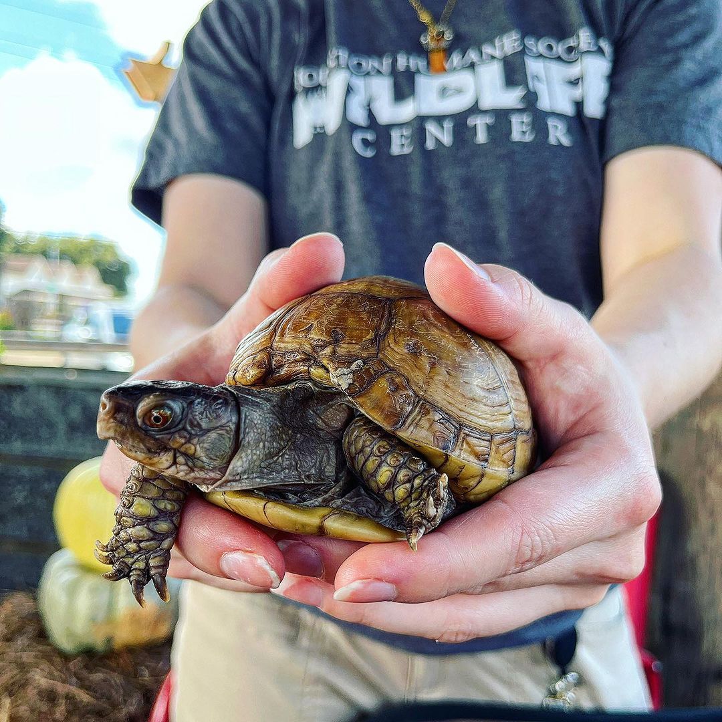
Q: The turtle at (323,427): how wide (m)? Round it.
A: 0.09 meters.
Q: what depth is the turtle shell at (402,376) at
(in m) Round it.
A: 0.32 meters.
